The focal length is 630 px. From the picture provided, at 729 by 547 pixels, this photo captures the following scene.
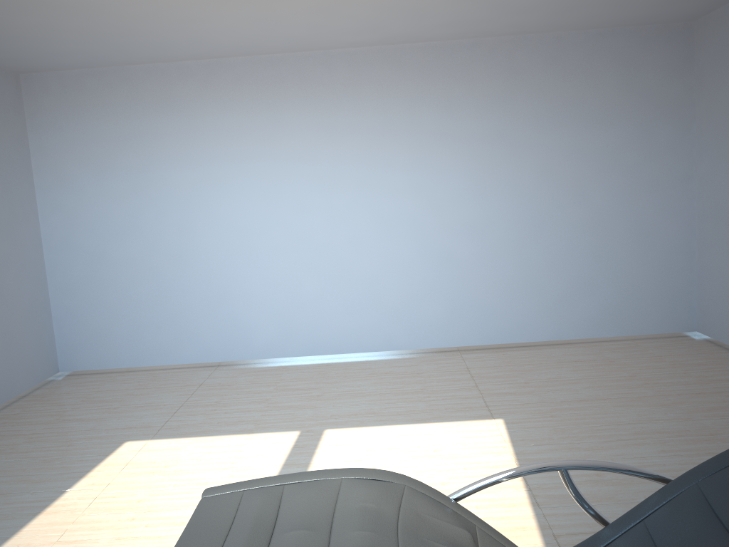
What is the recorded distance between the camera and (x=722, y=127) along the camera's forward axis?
543 centimetres

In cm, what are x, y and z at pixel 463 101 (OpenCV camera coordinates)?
(92, -161, 590)

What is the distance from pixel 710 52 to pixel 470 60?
208 cm

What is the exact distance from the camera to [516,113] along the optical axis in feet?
19.4

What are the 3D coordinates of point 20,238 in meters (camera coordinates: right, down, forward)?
(-3.15, -0.32, 5.79)

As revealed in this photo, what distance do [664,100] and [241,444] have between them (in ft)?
15.8

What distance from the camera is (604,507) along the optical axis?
10.0ft

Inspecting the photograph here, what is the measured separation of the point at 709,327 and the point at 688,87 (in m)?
2.24

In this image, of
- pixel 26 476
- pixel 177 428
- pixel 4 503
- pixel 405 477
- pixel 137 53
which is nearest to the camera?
pixel 405 477

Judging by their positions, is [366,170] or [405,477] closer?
[405,477]

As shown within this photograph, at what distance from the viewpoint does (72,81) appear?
5.96m

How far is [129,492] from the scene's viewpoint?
3.59m

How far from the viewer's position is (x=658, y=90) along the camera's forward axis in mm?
5856

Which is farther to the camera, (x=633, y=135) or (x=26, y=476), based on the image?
(x=633, y=135)

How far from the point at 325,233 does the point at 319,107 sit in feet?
3.91

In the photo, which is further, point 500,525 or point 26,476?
point 26,476

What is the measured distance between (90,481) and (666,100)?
5676 millimetres

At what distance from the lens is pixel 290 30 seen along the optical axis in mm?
5098

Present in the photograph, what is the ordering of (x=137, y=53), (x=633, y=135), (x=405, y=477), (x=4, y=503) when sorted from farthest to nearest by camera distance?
(x=633, y=135) → (x=137, y=53) → (x=4, y=503) → (x=405, y=477)

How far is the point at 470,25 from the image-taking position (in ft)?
17.6

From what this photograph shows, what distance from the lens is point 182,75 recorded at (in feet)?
19.4

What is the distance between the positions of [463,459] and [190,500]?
61.6 inches

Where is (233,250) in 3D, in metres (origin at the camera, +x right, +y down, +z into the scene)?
(-1.27, -0.22, 6.12)
